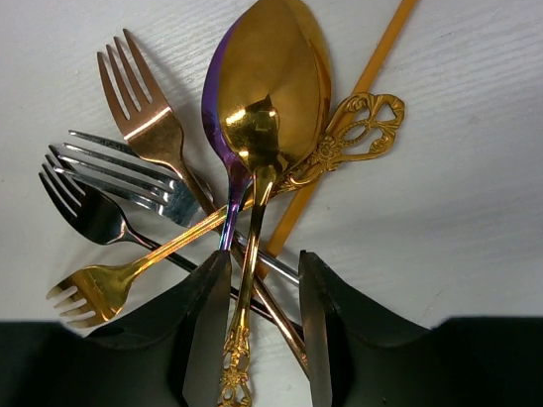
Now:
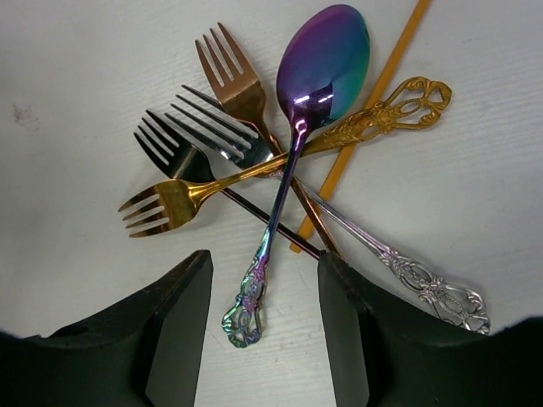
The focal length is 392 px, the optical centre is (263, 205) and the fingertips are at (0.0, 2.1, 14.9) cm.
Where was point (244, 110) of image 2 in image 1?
[157, 149]
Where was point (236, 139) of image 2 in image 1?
[153, 183]
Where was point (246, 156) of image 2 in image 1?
[170, 203]
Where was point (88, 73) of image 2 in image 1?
out of view
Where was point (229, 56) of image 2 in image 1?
[135, 77]
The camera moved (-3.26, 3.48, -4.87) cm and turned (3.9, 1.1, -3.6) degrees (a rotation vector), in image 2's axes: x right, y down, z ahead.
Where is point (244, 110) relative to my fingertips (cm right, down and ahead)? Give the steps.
Same point in image 1: (157, 149)
Lens distortion: small
With the camera's turn undone = (157, 149) rotated by (-3.9, -1.1, 3.6) degrees = (153, 169)
Shift in x = 153 - 244 = -91 px
Pixels from centre = 153 - 263 = -110 px
Depth = (focal length * move right - pixels from centre * move ahead) / shift = (392 * (-3.26) - (-110) * (-4.87)) / (-91) = (-1277.92 - 535.7) / (-91) = -1813.62 / (-91) = 19.9 cm
Right of the camera = (x - centre x) * depth / focal length = (244 - 263) * 19.9 / 392 = -1.0 cm
Down from the camera = (y - centre y) * depth / focal length = (110 - 205) * 19.9 / 392 = -4.8 cm
From the fingertips = (right, down, depth) - fingertips = (-1.0, -4.8, 19.9) - (0.0, 2.1, 14.9) = (-1.0, -6.9, 5.0) cm
Between the fingers? no
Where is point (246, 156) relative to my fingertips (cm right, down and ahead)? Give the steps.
Same point in image 1: (170, 203)
Lens distortion: small
With the camera's turn undone = (170, 203) rotated by (-3.9, -1.1, 3.6) degrees = (161, 224)
Shift in x = 161 - 246 = -85 px
Pixels from centre = 161 - 263 = -102 px
Depth = (focal length * move right - pixels from centre * move ahead) / shift = (392 * (-3.26) - (-102) * (-4.87)) / (-85) = (-1277.92 - 496.74) / (-85) = -1774.66 / (-85) = 20.9 cm
Right of the camera = (x - centre x) * depth / focal length = (246 - 263) * 20.9 / 392 = -0.9 cm
Down from the camera = (y - centre y) * depth / focal length = (156 - 205) * 20.9 / 392 = -2.6 cm
From the fingertips = (right, down, depth) - fingertips = (-0.9, -2.6, 20.9) - (0.0, 2.1, 14.9) = (-0.9, -4.7, 6.0) cm
Between the fingers? no
